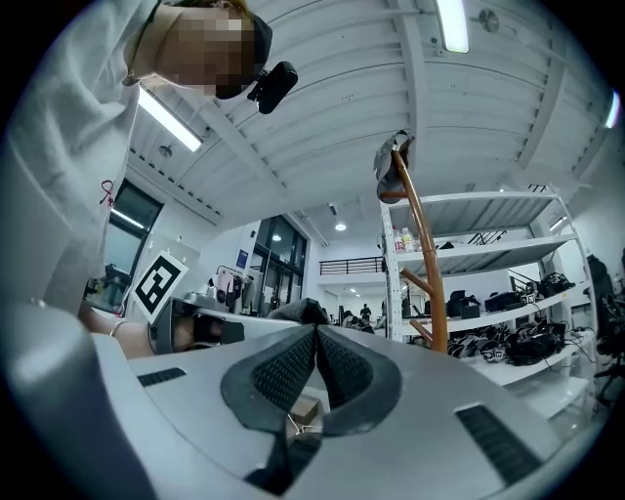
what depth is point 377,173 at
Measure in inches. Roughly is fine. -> around 18 inches
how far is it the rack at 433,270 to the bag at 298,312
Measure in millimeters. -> around 303 millimeters
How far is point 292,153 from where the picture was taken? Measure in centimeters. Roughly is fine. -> around 167 centimeters
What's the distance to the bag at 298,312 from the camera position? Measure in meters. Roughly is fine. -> around 0.15 meters
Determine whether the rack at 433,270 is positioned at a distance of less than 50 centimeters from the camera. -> yes
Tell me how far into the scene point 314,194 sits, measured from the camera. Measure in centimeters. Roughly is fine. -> around 204 centimeters
